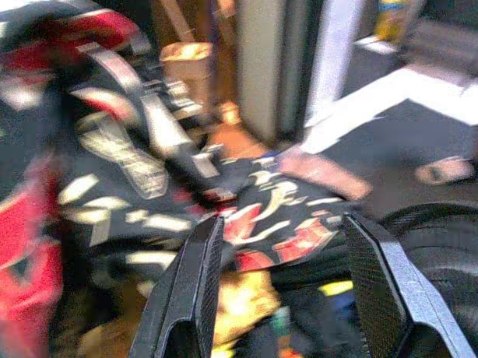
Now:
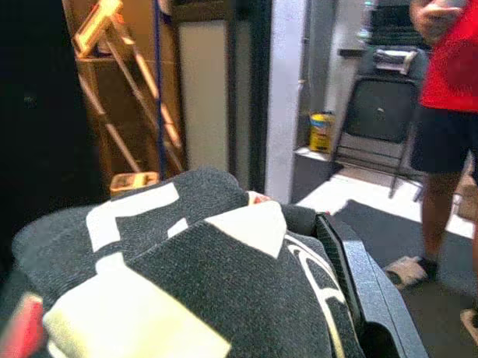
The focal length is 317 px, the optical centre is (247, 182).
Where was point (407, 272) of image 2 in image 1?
[450, 169]
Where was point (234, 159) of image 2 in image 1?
[285, 31]
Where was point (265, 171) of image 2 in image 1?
[316, 50]
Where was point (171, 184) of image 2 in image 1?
moved
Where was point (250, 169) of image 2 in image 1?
[300, 45]
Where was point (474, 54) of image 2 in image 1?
out of view
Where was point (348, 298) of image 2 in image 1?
on the gripper
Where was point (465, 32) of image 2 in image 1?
out of view
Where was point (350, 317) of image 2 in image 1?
on the gripper
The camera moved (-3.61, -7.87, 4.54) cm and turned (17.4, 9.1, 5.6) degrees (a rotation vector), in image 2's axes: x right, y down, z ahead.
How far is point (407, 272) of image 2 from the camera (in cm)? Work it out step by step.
Same point in image 1: (450, 169)
Lens distortion: small
With the camera's turn undone = (450, 169) rotated by (-17.4, -9.1, -5.6) degrees = (391, 248)
Disparity in y = 248 − 272 = -24 px
Pixels from centre = 248 − 182 = 66 px
Depth = (focal length × move down − pixels from centre × move ahead) / disparity = (317 × (-7.87) − 66 × 4.54) / (-24) = (-2494.79 − 299.64) / (-24) = -2794.43 / (-24) = 116.4 cm
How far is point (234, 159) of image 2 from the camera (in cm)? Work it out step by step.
Same point in image 1: (285, 31)
Lens distortion: small
With the camera's turn undone = (285, 31) rotated by (-17.4, -9.1, -5.6) degrees = (224, 137)
Disparity in y = 137 − 159 = -22 px
Pixels from centre = 137 − 182 = -45 px
Depth = (focal length × move down − pixels from centre × move ahead) / disparity = (317 × (-7.87) − (-45) × 4.54) / (-22) = (-2494.79 − (-204.3)) / (-22) = -2290.49 / (-22) = 104.1 cm
